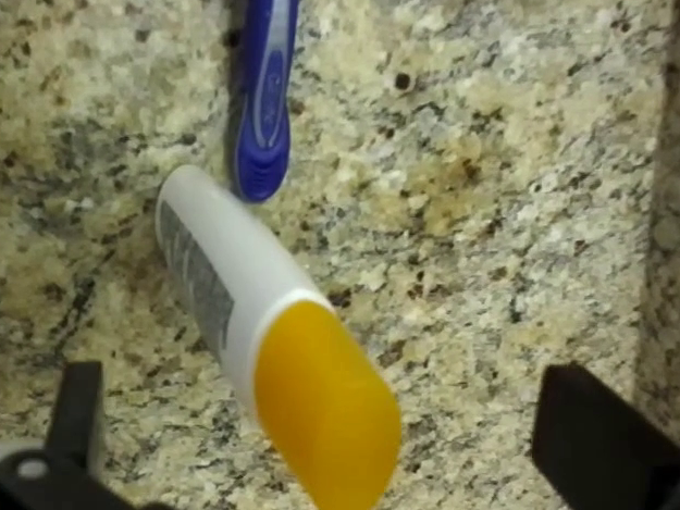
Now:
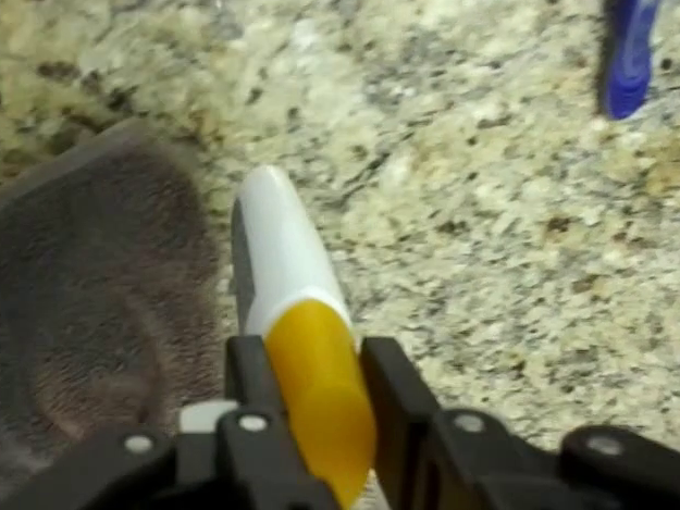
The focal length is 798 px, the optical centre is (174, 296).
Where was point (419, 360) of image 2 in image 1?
[227, 495]
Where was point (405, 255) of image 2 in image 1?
[163, 390]
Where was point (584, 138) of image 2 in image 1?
[332, 195]
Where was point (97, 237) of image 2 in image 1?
out of view
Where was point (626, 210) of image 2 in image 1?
[411, 261]
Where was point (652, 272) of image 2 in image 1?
[465, 318]
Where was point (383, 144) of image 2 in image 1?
[80, 273]
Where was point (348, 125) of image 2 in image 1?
[24, 265]
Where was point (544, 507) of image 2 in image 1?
on the gripper
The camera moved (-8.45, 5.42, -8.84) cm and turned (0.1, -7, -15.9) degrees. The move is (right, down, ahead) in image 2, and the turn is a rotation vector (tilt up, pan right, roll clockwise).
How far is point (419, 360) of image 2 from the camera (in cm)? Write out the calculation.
In image 1: (227, 495)
Lens distortion: small
With the camera's turn undone = (227, 495) rotated by (-0.1, 7, 15.9) degrees = (267, 519)
Shift in y = 519 - 360 = 159 px
Pixels from centre = 519 - 296 = 223 px
Depth = (focal length * move down - pixels from centre * move ahead) / shift = (798 * 5.42 - 223 * (-8.84)) / 159 = (4325.16 - (-1971.32)) / 159 = 6296.48 / 159 = 39.6 cm
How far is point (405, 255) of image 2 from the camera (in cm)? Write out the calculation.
In image 1: (163, 390)
Lens distortion: small
With the camera's turn undone = (163, 390) rotated by (-0.1, 7, 15.9) degrees = (234, 399)
Shift in x = 234 - 405 = -171 px
Pixels from centre = 234 - 174 = 60 px
Depth = (focal length * move right - pixels from centre * move ahead) / shift = (798 * (-8.45) - 60 * (-8.84)) / (-171) = (-6743.1 - (-530.4)) / (-171) = -6212.7 / (-171) = 36.3 cm
